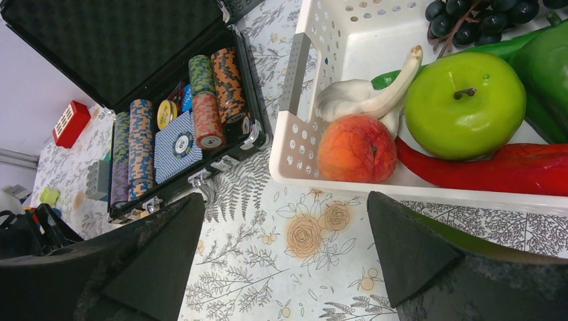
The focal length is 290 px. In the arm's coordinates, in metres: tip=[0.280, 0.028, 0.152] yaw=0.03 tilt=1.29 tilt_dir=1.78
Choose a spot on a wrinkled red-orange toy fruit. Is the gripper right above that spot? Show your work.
Wrinkled red-orange toy fruit: pixel (358, 148)
Spot straight below the gripper: (372, 231)
Offset right in the image ≈ 0.018 m (as if seen from straight overhead; perspective puts the point's pixel left of the landing spot)
Offset up in the image ≈ 0.051 m
Image right, in the arm's axes = (cos(yaw), sin(yaw)) = (cos(0.03), sin(0.03)) = (1.000, 0.030)
Image up, in the arm's axes = (-sin(yaw), cos(yaw)) = (-0.030, 1.000)
Move = offset right * image right + offset up * image up = 0.018 * (1.000, 0.030) + 0.051 * (-0.030, 1.000) = (0.016, 0.052) m
Target = tip + move = (0.280, 0.028) + (0.016, 0.052) = (0.296, 0.080) m
Length of the move = sqrt(0.016^2 + 0.052^2) = 0.054 m
Lined up (within 0.02 m)? 0.054 >= 0.02, so no
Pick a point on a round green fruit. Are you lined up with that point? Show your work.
Round green fruit: pixel (466, 96)
Spot straight below the gripper: (372, 231)
Offset right in the image ≈ 0.093 m
Offset up in the image ≈ 0.074 m
Image right, in the arm's axes = (cos(yaw), sin(yaw)) = (cos(0.03), sin(0.03)) = (1.000, 0.030)
Image up, in the arm's axes = (-sin(yaw), cos(yaw)) = (-0.030, 1.000)
Move = offset right * image right + offset up * image up = 0.093 * (1.000, 0.030) + 0.074 * (-0.030, 1.000) = (0.091, 0.077) m
Target = tip + move = (0.280, 0.028) + (0.091, 0.077) = (0.371, 0.105) m
Length of the move = sqrt(0.091^2 + 0.077^2) = 0.119 m
Lined up (within 0.02 m)? 0.119 >= 0.02, so no
